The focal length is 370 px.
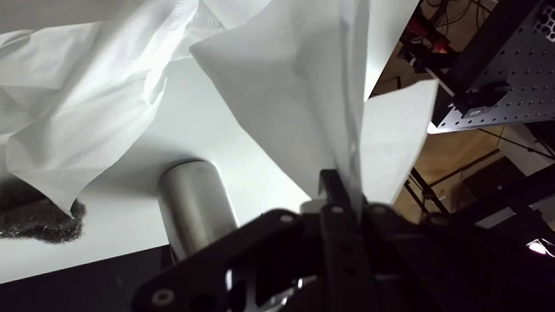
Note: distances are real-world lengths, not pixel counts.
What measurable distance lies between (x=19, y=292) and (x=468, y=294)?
68.5cm

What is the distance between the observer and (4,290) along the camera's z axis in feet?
1.813

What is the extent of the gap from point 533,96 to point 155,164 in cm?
61.7

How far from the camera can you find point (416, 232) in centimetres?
11.5

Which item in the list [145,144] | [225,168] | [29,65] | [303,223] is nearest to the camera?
[303,223]

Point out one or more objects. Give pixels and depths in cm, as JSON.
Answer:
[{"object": "metal cylinder", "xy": [194, 203], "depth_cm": 46.1}, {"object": "black perforated board", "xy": [535, 83], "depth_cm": 59.4}]

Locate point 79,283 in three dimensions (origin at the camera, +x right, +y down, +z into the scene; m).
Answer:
(-0.334, 0.215, 0.614)

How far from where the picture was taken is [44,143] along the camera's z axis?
280mm

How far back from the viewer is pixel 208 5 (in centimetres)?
34.2

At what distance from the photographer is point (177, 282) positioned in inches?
3.55

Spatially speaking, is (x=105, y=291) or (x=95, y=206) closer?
(x=95, y=206)

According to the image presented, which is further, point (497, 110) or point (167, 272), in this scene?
point (497, 110)

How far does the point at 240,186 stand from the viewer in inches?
23.25

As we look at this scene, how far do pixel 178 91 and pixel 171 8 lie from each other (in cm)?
10.9

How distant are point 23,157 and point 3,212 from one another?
0.163m

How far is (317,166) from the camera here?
0.569ft

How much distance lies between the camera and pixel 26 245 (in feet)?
1.611

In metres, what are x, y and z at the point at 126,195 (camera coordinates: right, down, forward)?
(-0.207, 0.054, 0.499)
